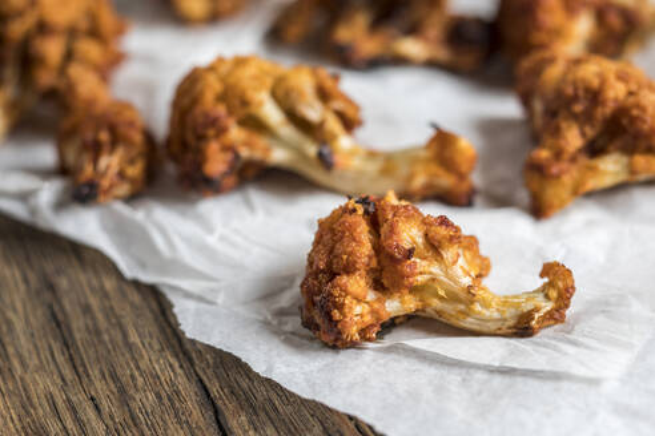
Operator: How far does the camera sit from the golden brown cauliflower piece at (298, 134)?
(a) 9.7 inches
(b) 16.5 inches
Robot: (a) 9.7 inches
